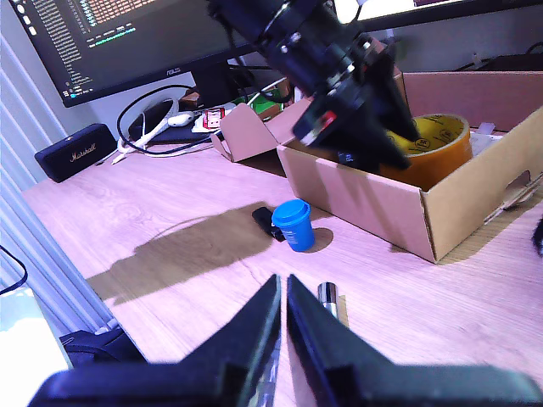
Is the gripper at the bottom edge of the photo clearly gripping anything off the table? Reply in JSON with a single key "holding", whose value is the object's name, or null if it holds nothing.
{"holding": null}

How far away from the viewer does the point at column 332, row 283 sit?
Approx. 30.0 cm

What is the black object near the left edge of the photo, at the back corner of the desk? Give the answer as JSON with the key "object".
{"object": "Marshall speaker"}

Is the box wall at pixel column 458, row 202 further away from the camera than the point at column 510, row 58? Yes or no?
No

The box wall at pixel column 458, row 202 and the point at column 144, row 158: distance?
Approx. 69.6 cm

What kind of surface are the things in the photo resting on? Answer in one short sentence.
They are resting on a light, wood-grained desk or table.

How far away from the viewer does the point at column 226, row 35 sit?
Approx. 72.0 cm

